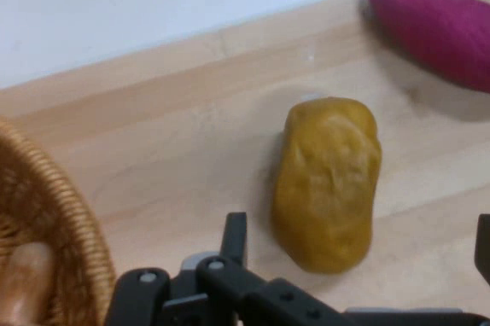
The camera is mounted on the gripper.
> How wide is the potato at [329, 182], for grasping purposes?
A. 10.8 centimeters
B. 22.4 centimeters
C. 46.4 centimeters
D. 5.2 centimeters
D
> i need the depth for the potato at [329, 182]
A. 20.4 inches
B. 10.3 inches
B
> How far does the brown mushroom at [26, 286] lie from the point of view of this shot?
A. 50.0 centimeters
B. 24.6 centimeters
B
